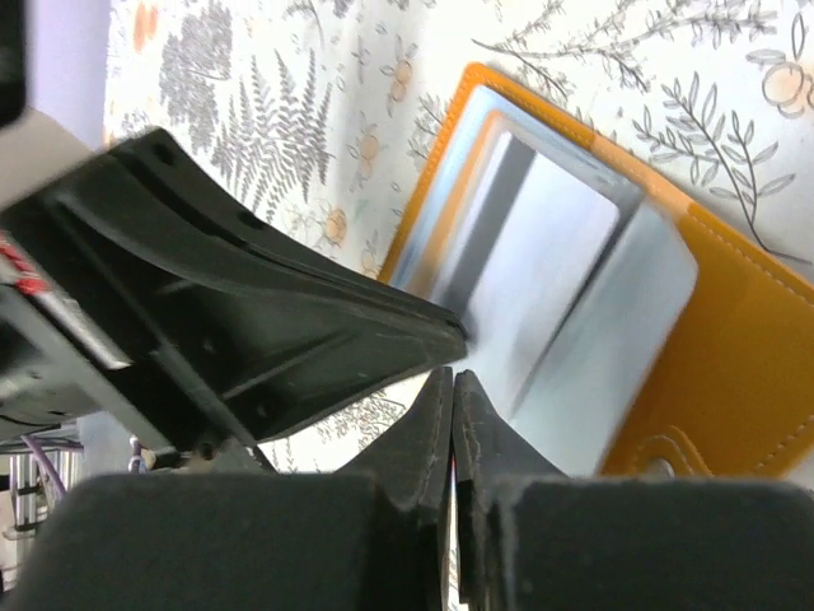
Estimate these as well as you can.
Operator: Is the tool tip left of the card holder at (x=772, y=363)? Answer yes or no.
Robot: yes
Operator: Compute the depth of the card holder at (x=772, y=363) in camera coordinates. (in cm) No need to be exact.
Robot: about 13 centimeters
